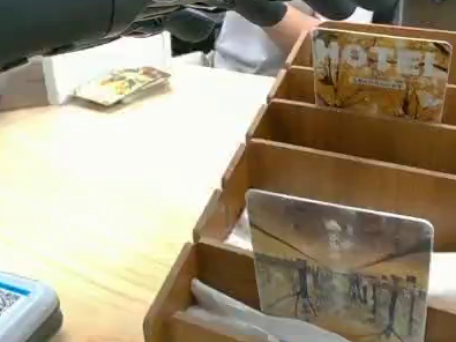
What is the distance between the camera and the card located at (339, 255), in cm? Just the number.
14.3
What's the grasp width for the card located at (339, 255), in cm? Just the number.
5.2
